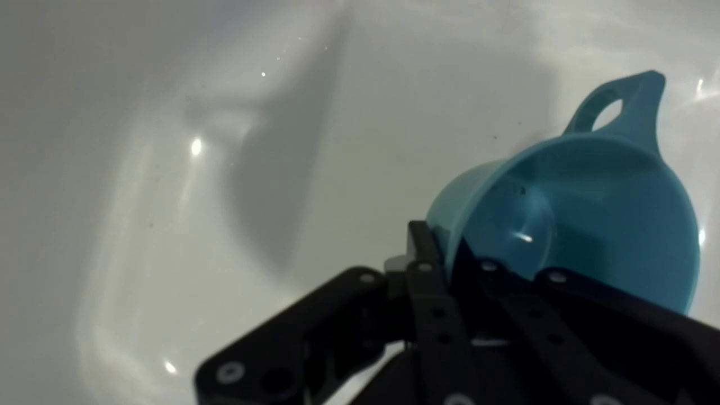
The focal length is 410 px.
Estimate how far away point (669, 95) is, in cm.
26.8
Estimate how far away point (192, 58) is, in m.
0.248
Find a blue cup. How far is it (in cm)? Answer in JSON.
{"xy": [590, 208], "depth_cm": 18.5}
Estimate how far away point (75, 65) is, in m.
0.244
